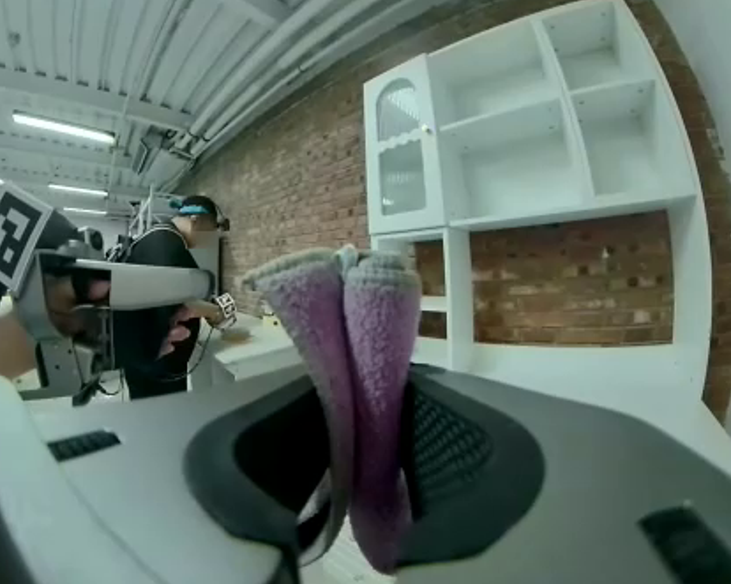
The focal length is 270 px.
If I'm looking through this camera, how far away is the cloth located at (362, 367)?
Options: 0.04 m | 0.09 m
0.09 m
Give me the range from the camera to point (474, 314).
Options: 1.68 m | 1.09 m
1.09 m
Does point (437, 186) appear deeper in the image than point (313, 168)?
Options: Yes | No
No
